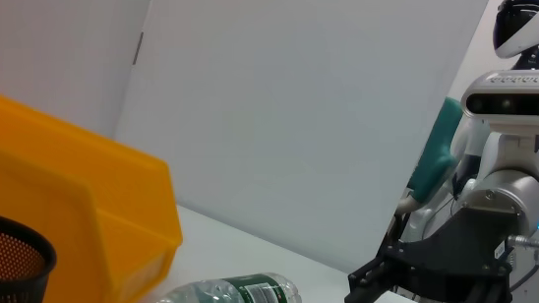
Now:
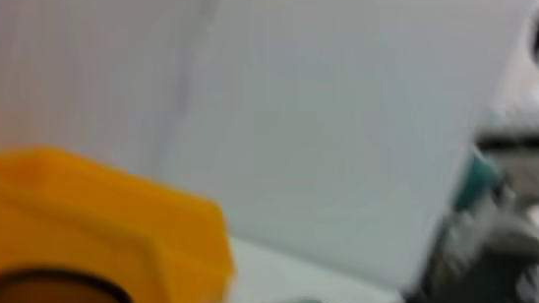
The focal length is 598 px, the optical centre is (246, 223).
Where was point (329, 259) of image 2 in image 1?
[286, 239]
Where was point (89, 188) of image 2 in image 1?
[28, 140]
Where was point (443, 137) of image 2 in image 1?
[409, 117]
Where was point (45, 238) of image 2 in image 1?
out of view
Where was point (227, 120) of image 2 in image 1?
[188, 87]
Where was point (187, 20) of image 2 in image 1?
out of view
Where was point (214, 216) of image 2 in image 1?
[164, 178]
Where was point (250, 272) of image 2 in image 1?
[202, 247]
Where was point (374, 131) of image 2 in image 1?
[339, 107]
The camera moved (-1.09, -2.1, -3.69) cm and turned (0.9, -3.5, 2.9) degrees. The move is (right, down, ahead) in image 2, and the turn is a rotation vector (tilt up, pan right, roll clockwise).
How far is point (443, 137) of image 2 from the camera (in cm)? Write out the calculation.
Same point in image 1: (409, 117)
Lens distortion: small
Corrected for the turn = (409, 117) rotated by (-0.9, 3.5, -2.9) degrees = (443, 116)
Parallax in y = 116 - 137 = -21 px
Pixels from centre = 116 - 223 = -107 px
Depth = (focal length * move down - pixels from centre * move ahead) / parallax = (598 * (-2.1) - (-107) * (-3.69)) / (-21) = (-1255.8 - 394.83) / (-21) = -1650.63 / (-21) = 78.6 cm
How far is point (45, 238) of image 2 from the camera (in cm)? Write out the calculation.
Same point in image 1: out of view, so can't triangulate
Depth: about 44.5 cm
